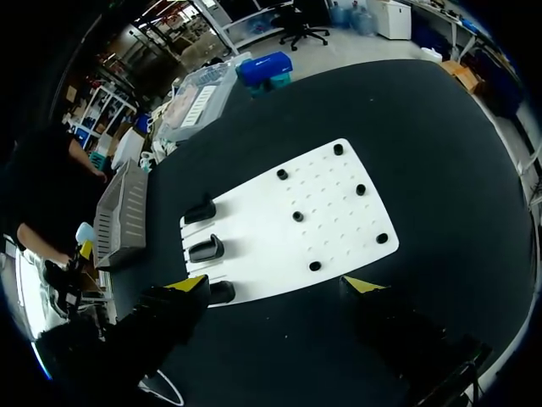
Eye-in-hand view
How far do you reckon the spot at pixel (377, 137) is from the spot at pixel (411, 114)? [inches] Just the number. 3.6
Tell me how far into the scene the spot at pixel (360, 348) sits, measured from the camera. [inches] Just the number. 6.0
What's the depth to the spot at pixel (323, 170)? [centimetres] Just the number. 21.5
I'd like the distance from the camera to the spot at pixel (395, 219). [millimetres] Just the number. 175
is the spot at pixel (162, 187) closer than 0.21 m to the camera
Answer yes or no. no
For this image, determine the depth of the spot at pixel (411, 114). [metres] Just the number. 0.188
